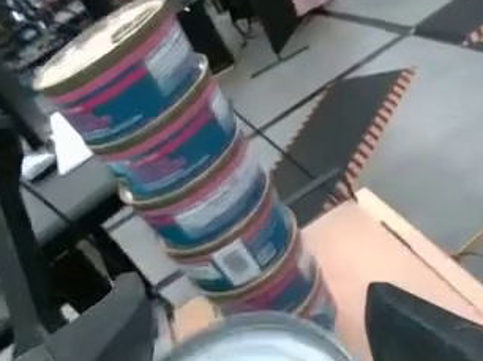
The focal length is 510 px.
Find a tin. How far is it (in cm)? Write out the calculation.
Location: (119, 76)
Opposite edges: (65, 116), (181, 29)
Size in the image = √((181 − 65)² + (116 − 29)²) = 145 px
Physical size ≈ 7.7 cm
Depth = focal length × physical size / size in the image = 510 × 7.7 / 145 = 27.1 cm
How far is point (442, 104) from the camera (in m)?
2.201
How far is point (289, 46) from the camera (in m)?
3.515
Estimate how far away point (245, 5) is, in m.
3.554
